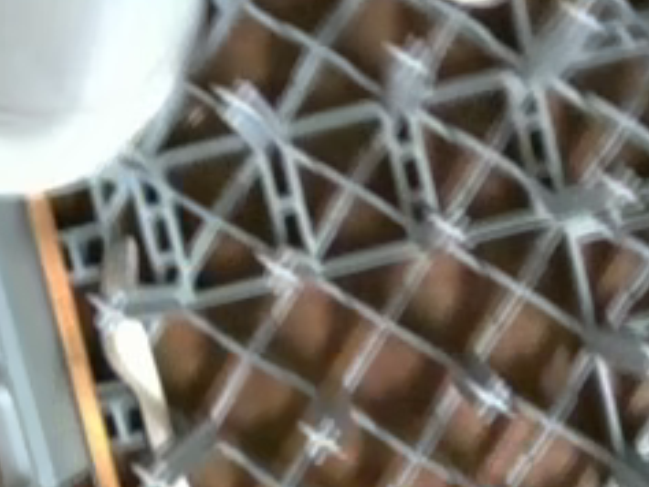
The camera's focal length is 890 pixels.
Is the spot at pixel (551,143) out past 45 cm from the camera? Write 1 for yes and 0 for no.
0
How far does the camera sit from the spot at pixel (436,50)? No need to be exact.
34 cm
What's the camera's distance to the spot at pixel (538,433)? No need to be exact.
34 cm
